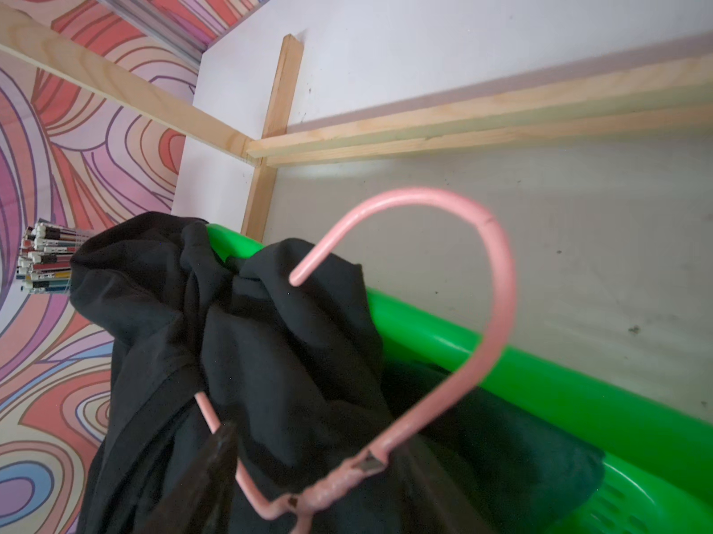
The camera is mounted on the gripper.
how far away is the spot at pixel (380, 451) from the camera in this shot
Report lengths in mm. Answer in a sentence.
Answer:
The depth of the spot at pixel (380, 451) is 91 millimeters.
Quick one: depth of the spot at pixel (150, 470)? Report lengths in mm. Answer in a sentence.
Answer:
Relative to the camera, the spot at pixel (150, 470) sits at a depth of 125 millimeters.
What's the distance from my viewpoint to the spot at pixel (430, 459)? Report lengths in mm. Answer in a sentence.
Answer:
Seen from the camera, the spot at pixel (430, 459) lies at a depth of 79 millimeters.
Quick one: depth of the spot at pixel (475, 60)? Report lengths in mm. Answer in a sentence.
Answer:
In this image, the depth of the spot at pixel (475, 60) is roughly 231 millimeters.
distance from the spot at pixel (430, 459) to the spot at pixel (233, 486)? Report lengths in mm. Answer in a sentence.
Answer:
The real-world distance between the spot at pixel (430, 459) and the spot at pixel (233, 486) is approximately 49 millimeters.
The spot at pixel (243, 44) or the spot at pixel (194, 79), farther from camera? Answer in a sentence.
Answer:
Of the spot at pixel (243, 44) and the spot at pixel (194, 79), the one sitting further away is the spot at pixel (194, 79).
